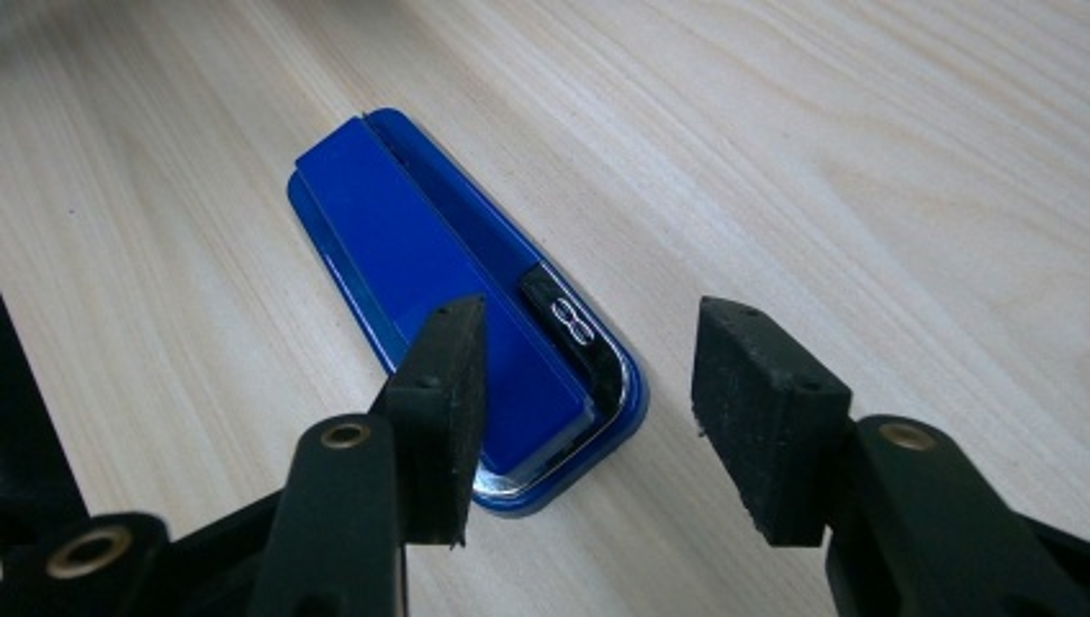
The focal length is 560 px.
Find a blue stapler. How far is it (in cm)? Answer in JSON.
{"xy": [417, 245], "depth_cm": 15.4}
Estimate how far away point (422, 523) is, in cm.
7.4
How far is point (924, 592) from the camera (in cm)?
5.0
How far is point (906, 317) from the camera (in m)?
0.151
